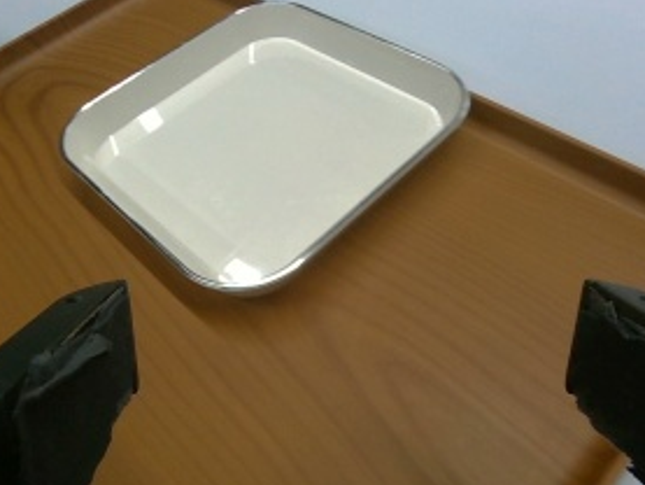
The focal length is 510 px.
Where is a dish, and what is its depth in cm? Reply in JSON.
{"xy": [243, 145], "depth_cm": 24.7}
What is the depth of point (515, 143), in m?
0.22
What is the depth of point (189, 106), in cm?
27.0
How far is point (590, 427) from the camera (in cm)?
15.7
